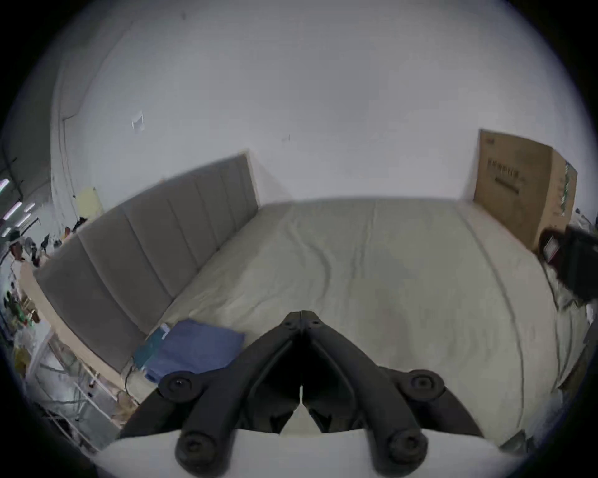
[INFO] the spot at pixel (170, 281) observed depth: 481 millimetres
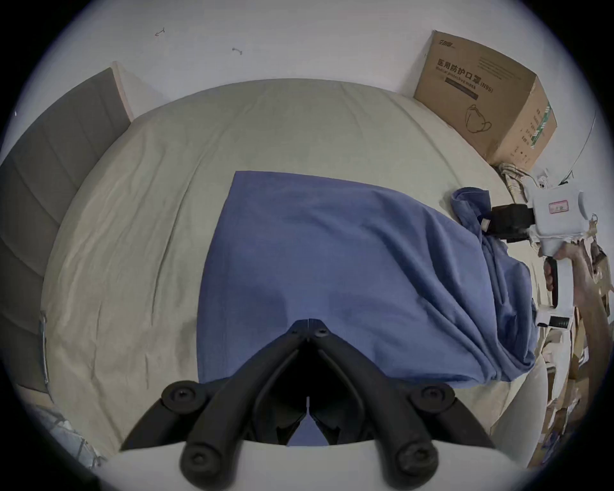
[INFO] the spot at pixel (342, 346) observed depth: 76 millimetres
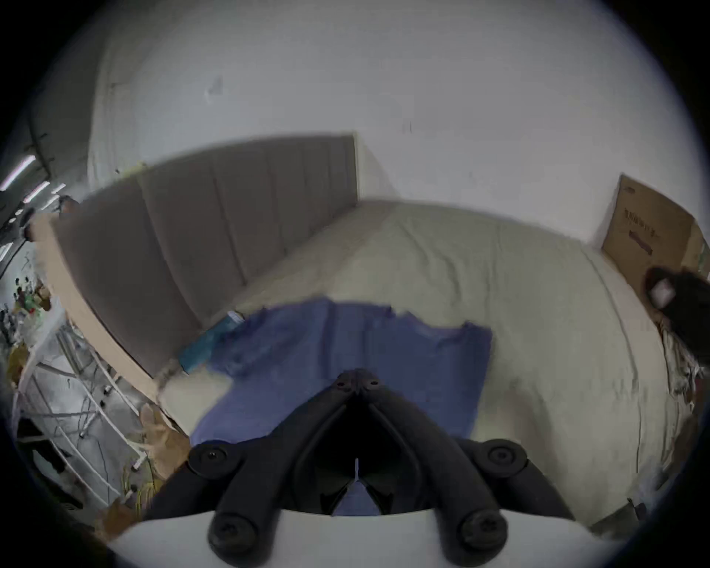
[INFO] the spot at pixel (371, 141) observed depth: 890 millimetres
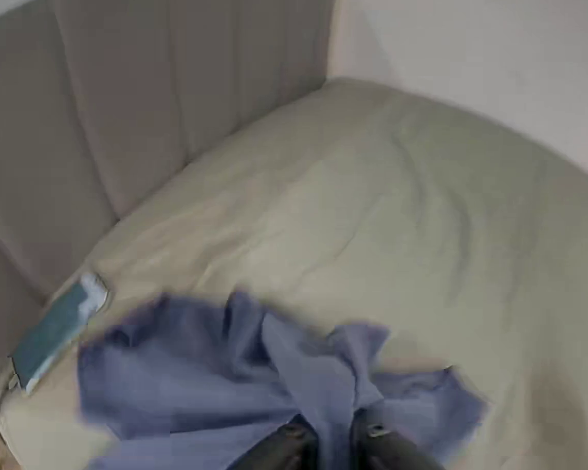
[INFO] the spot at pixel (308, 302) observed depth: 301 millimetres
